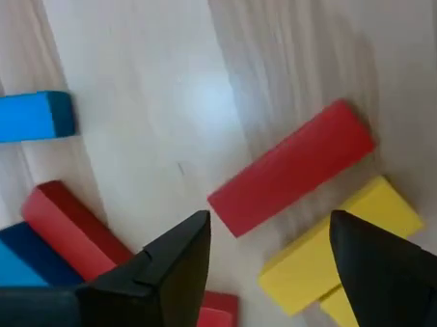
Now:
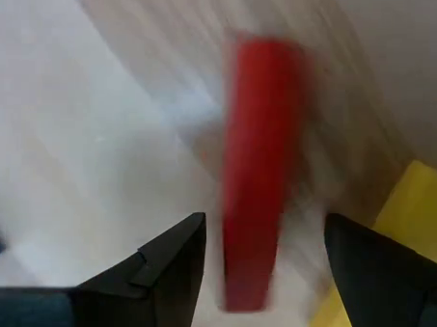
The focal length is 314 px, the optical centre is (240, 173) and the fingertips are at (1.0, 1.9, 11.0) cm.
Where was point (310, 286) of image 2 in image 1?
[280, 239]
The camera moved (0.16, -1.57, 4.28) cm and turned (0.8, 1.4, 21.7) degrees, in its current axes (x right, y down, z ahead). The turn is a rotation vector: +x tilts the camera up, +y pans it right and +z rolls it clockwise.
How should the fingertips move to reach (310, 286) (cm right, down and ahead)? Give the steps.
In image 1: (280, 239)
Lens distortion: small
Corrected for the turn = (280, 239) rotated by (-0.8, -1.4, -21.7) degrees = (295, 225)
Disparity in y = 225 - 286 = -61 px
Pixels from centre = 225 - 173 = 52 px
Depth = (focal length * move down - pixels from centre * move ahead) / disparity = (314 * (-1.57) - 52 * 4.28) / (-61) = (-492.98 - 222.56) / (-61) = -715.54 / (-61) = 11.7 cm
Right of the camera = (x - centre x) * depth / focal length = (310 - 240) * 11.7 / 314 = 2.6 cm
Down from the camera = (y - centre y) * depth / focal length = (286 - 173) * 11.7 / 314 = 4.2 cm
From the fingertips = (right, down, depth) - fingertips = (2.6, 4.2, 11.7) - (1.0, 1.9, 11.0) = (1.6, 2.3, 0.7) cm
Would closing now pinch that exact spot? no
